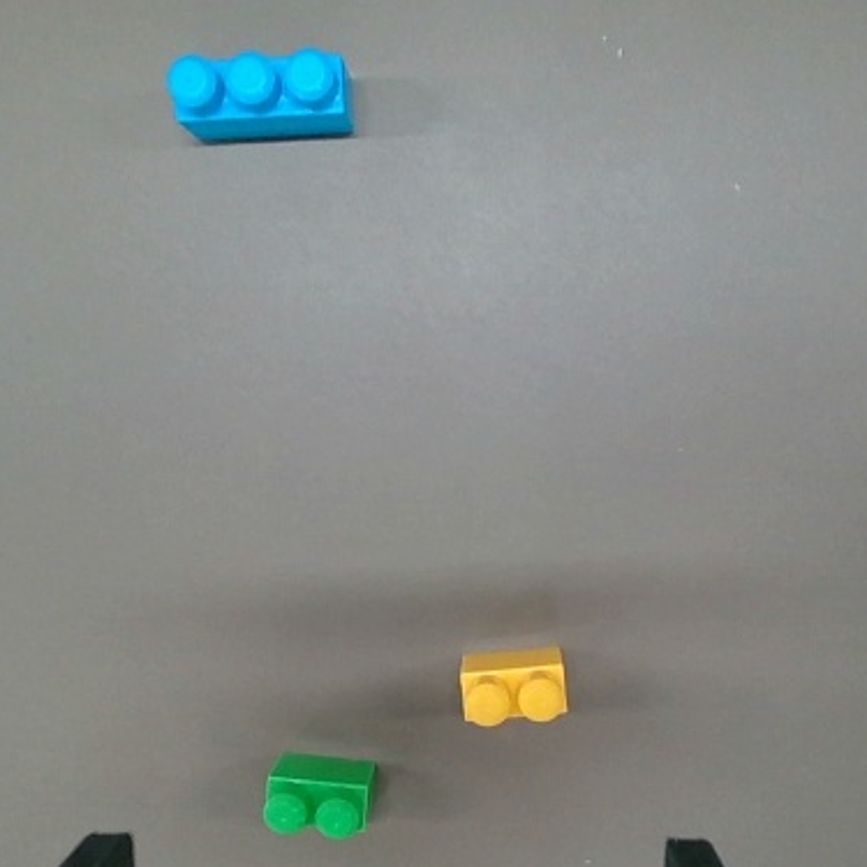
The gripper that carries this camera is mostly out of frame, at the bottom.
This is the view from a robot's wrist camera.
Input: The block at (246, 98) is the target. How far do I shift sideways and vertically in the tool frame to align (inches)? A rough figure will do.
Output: left 4 inches, up 10 inches
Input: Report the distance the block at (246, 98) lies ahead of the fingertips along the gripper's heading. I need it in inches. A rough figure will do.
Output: roughly 13 inches
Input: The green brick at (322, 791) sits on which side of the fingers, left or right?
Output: left
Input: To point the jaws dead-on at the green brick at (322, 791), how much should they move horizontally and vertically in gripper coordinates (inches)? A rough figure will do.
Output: left 3 inches, down 5 inches
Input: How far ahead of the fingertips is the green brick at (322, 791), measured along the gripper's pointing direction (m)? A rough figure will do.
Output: roughly 0.36 metres
